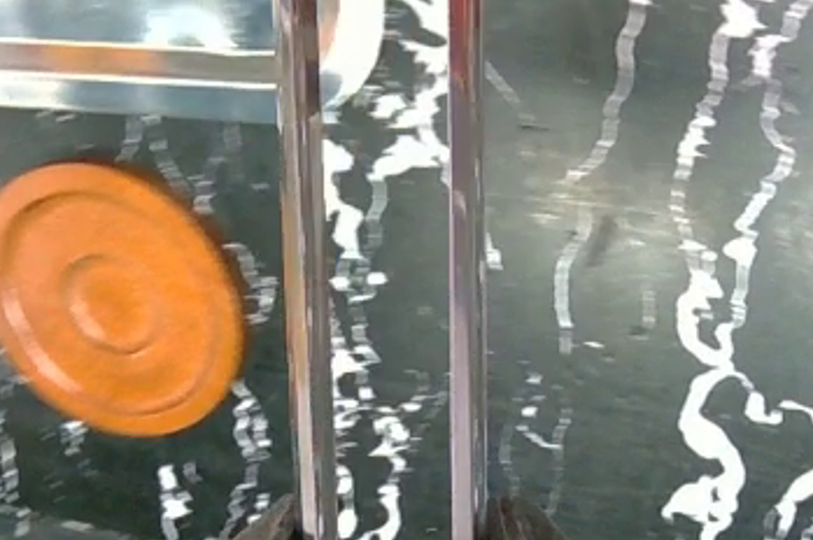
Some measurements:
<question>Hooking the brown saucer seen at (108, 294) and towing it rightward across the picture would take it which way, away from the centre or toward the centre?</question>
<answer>toward the centre</answer>
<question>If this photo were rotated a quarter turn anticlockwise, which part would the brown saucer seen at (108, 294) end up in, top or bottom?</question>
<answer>bottom</answer>
